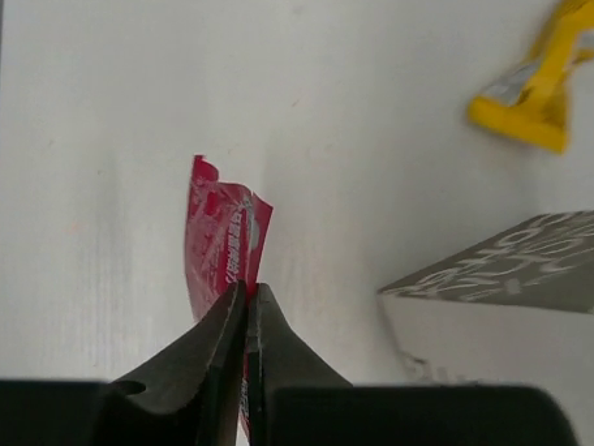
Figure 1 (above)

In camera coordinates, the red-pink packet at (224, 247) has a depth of 16.5cm.
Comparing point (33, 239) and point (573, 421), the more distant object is point (33, 239).
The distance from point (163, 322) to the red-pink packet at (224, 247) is 18.4cm.
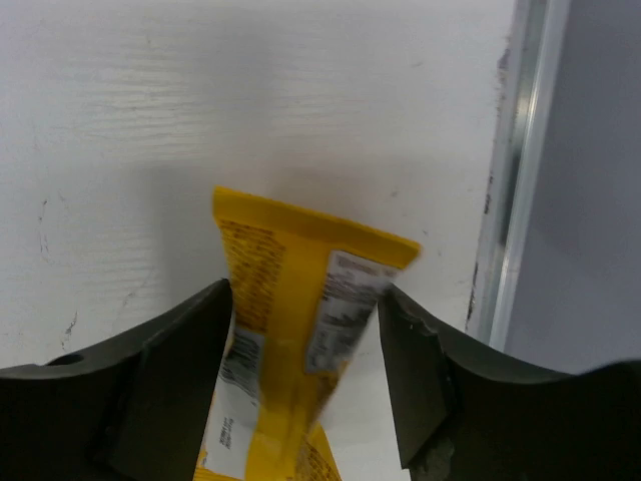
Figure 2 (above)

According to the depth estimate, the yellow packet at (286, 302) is 12.3cm from the camera.
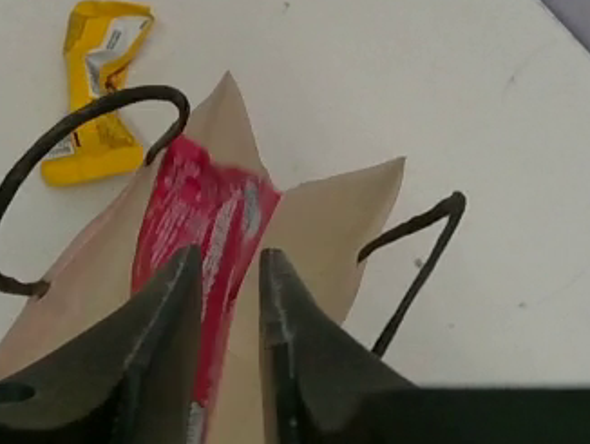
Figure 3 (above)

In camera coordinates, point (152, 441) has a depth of 8.3cm.
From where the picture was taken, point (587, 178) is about 51.4cm away.
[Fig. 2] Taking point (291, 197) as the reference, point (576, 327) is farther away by 3.7cm.
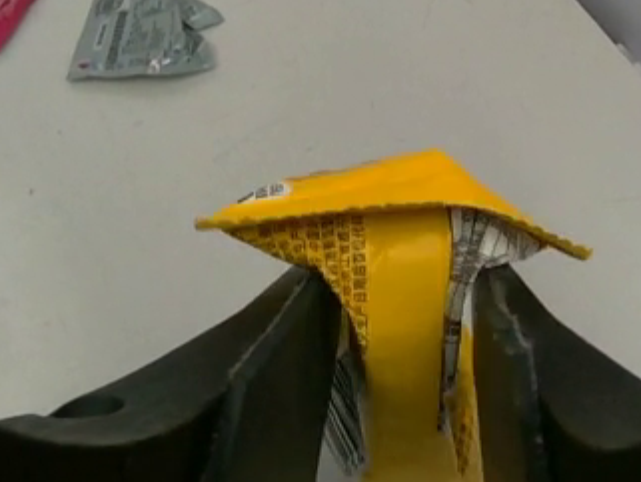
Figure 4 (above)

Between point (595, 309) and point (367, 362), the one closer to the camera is point (367, 362).
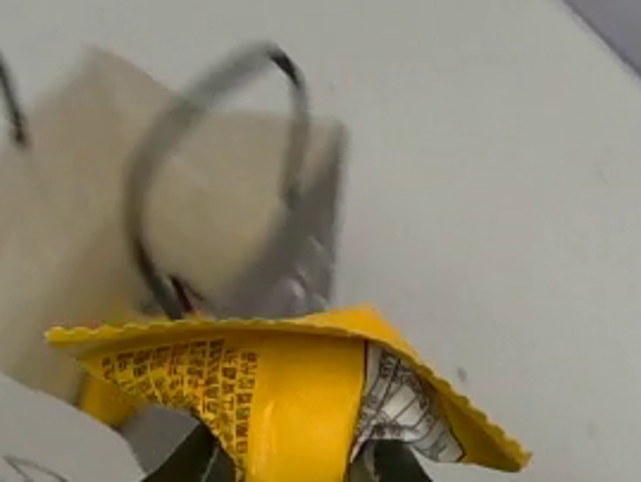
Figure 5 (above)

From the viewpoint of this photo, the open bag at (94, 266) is 36.7cm away.
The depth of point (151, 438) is 26.4cm.
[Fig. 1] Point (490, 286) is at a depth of 21.5cm.
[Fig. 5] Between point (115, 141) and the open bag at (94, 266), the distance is 5.6cm.
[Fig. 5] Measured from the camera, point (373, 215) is 55.3cm away.
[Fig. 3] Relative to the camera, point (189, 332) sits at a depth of 11.8cm.
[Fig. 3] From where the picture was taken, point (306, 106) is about 49.1cm away.
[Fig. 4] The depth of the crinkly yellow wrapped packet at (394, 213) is 12.4cm.
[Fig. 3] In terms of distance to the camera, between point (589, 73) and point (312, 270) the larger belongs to point (589, 73).
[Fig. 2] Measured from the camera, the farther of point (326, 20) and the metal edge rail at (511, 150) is the metal edge rail at (511, 150).
